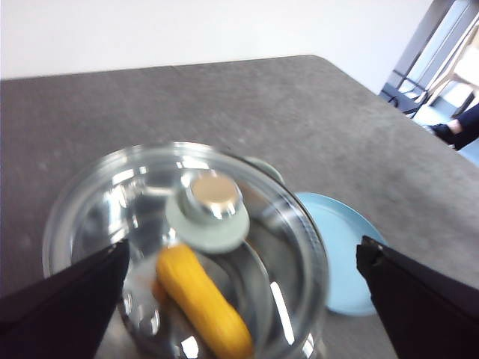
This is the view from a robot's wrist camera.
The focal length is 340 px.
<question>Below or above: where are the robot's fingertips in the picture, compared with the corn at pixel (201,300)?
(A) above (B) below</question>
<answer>(A) above</answer>
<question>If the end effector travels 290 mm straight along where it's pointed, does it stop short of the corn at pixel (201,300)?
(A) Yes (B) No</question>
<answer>(B) No</answer>
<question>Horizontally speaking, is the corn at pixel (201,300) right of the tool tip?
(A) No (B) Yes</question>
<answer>(A) No</answer>
